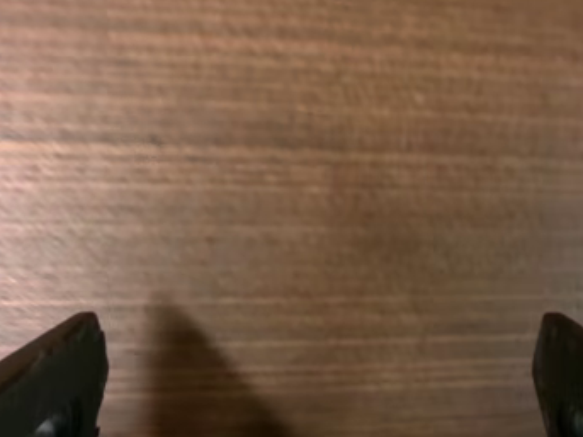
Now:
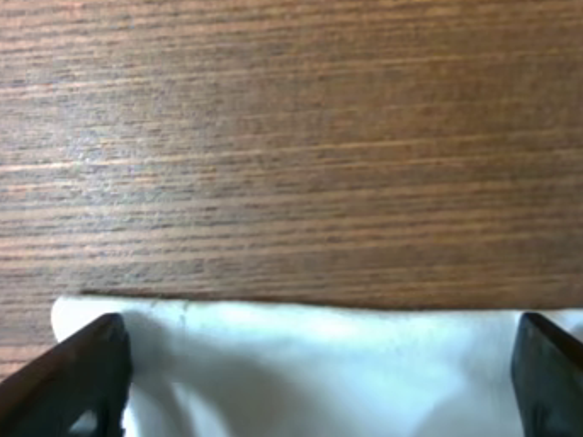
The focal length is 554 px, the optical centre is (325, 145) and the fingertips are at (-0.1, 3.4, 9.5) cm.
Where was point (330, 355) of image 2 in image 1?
out of view
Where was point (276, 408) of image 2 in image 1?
out of view
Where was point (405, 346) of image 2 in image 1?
out of view
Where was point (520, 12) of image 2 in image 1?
[379, 196]
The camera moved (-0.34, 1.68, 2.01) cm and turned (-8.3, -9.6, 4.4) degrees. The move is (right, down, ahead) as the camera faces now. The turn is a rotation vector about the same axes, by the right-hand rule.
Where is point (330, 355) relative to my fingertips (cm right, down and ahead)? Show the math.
Match in image 1: out of view, so can't triangulate
Depth by eye ≈ 10.3 cm
Right of the camera = (x - centre x) × depth / focal length = (330 - 325) × 10.3 / 554 = 0.1 cm
Down from the camera = (y - centre y) × depth / focal length = (355 - 145) × 10.3 / 554 = 3.9 cm
Offset = (right, down, depth) - fingertips = (0.1, 3.9, 10.3) - (-0.1, 3.4, 9.5) = (0.2, 0.5, 0.8) cm
Would closing now pinch that exact spot? yes
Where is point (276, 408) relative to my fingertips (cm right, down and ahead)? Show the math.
Match in image 1: out of view, so can't triangulate
Depth by eye ≈ 10.3 cm
Right of the camera = (x - centre x) × depth / focal length = (276 - 325) × 10.3 / 554 = -0.9 cm
Down from the camera = (y - centre y) × depth / focal length = (408 - 145) × 10.3 / 554 = 4.9 cm
Offset = (right, down, depth) - fingertips = (-0.9, 4.9, 10.3) - (-0.1, 3.4, 9.5) = (-0.8, 1.5, 0.8) cm
Would closing now pinch that exact spot? maybe
